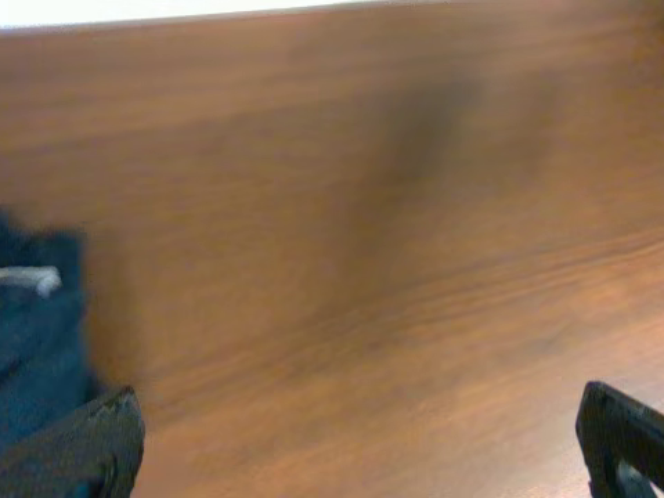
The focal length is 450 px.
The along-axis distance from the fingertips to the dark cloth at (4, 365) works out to 6 in.
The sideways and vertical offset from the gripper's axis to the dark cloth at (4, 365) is 9 in to the left and 5 in down.
